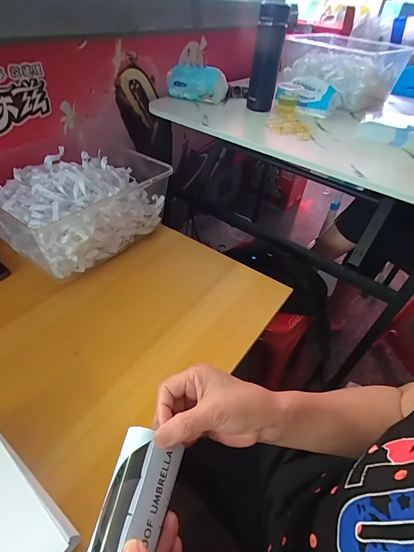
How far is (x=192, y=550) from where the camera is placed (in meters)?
0.421

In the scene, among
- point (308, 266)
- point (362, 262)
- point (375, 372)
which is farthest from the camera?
point (375, 372)

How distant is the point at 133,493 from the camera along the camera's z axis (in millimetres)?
232

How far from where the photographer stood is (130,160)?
65.2 cm

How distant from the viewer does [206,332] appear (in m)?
0.523

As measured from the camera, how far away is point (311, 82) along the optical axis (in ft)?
2.764

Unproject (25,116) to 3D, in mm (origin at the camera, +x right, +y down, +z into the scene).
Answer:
(-361, -316, 601)

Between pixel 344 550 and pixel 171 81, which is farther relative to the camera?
pixel 171 81

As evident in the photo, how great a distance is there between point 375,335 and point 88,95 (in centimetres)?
89.6

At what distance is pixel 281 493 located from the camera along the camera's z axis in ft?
1.336

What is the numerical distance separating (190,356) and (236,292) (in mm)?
155

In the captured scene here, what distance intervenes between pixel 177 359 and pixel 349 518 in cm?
30.5

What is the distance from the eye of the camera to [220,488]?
0.488m

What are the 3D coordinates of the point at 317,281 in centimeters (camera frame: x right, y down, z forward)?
(28.1, 1.4, 77.3)

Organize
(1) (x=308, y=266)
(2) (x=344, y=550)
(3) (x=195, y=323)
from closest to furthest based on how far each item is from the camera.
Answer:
1. (2) (x=344, y=550)
2. (3) (x=195, y=323)
3. (1) (x=308, y=266)

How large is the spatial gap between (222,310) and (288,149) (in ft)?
1.410

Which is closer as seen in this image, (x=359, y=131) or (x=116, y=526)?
(x=116, y=526)

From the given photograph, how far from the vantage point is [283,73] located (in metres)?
0.863

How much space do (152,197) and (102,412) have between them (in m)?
0.419

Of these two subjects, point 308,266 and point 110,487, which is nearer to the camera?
point 110,487

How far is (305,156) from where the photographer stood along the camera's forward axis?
2.393 feet

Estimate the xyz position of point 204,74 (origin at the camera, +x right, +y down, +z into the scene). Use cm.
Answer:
(-0.8, -51.4, 77.4)

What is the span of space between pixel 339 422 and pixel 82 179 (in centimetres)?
52.7
